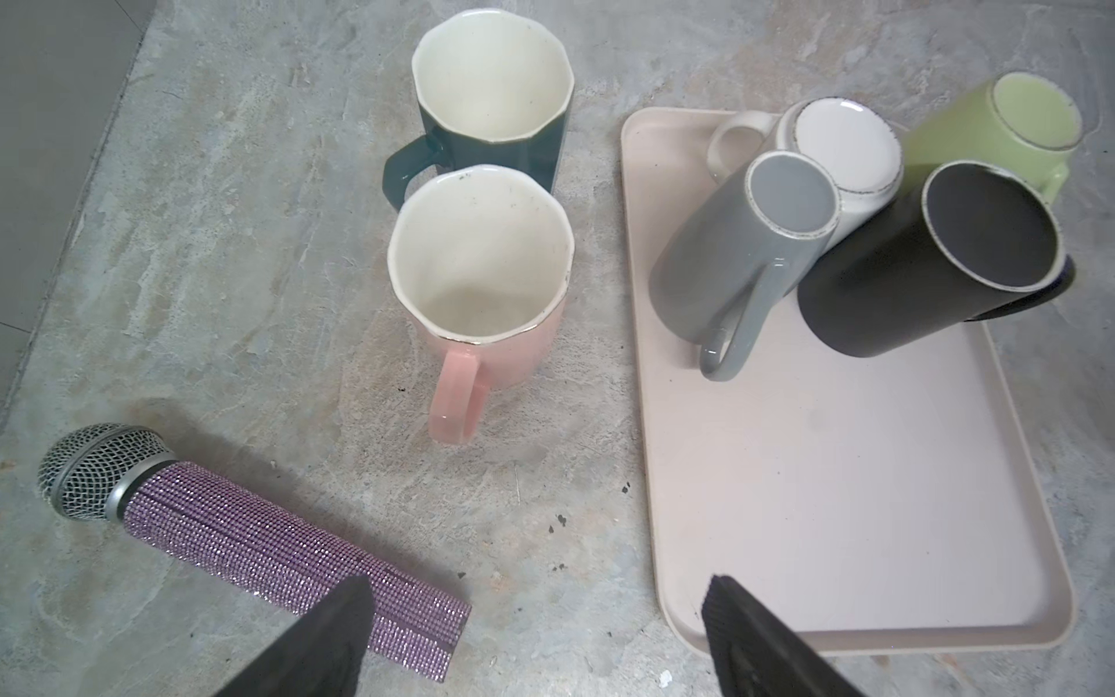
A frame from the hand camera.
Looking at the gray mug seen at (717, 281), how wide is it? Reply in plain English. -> My estimate is 6.9 cm.
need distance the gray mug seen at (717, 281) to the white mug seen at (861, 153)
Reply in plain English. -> ~12.0 cm
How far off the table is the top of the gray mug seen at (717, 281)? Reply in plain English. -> Its top is 10.6 cm up.
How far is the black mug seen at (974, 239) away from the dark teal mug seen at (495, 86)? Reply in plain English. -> It comes to 27.2 cm.
